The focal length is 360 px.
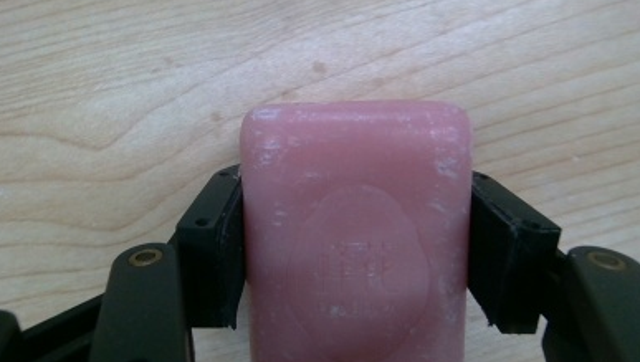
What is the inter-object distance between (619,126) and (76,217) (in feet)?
0.548

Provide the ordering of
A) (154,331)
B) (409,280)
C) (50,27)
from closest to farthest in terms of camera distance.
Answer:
(154,331) < (409,280) < (50,27)

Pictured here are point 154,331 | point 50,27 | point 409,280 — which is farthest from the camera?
point 50,27

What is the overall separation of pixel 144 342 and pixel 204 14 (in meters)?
0.090

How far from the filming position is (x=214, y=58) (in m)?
0.105

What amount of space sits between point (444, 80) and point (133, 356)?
0.331 ft

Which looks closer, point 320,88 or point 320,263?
point 320,263

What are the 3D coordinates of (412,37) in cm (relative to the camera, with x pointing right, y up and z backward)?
(2.7, 4.2, -10.5)

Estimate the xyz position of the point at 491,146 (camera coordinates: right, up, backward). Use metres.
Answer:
(0.052, 0.010, -0.109)

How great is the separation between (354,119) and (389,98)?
0.034 m

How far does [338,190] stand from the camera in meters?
0.078

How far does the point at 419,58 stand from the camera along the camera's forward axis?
10.6cm

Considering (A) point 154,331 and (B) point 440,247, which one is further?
(B) point 440,247

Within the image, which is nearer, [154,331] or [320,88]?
[154,331]

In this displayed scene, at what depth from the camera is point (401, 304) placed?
3.08 inches

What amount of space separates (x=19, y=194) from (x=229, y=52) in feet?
0.258

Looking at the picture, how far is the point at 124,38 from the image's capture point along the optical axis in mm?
104

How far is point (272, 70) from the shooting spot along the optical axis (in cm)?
10.6

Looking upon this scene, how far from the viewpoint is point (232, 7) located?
4.08 inches

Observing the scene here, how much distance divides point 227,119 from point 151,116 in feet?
0.075

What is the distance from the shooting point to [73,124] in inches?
4.19

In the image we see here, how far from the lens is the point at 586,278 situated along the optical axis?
2.47 inches

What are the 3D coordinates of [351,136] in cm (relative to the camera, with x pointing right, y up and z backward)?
(0.7, 1.0, -7.8)
